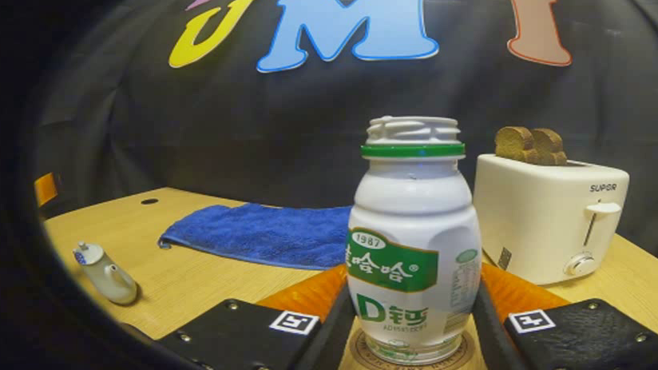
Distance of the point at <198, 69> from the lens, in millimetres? 613 millimetres.
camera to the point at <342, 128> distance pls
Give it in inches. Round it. 20 inches.
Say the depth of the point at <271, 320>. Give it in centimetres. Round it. 8 centimetres.
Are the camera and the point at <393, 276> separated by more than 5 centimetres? Yes.
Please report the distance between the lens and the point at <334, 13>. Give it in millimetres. 456 millimetres.
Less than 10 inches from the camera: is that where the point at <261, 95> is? No.
